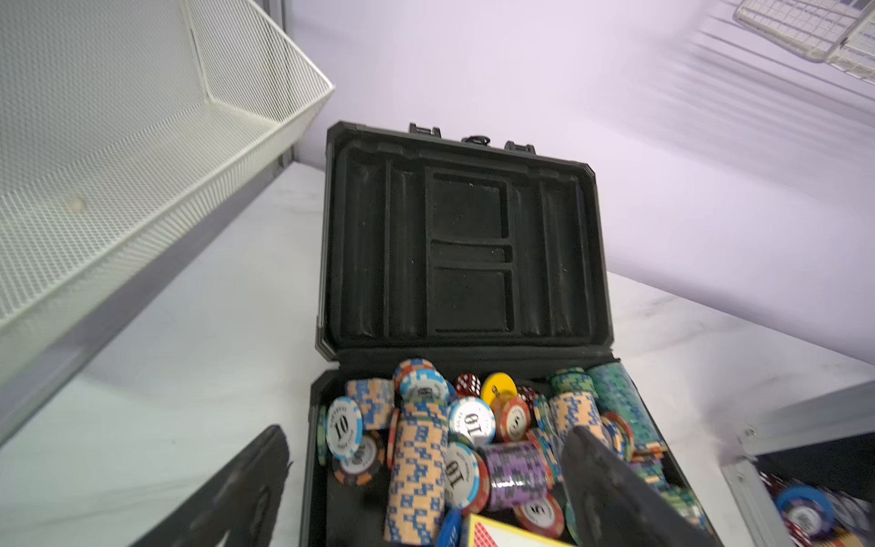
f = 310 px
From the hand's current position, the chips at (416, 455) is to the left.
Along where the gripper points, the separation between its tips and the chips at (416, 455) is 0.080 meters.
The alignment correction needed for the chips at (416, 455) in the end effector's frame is 0.011 meters to the left and 0.126 meters down.
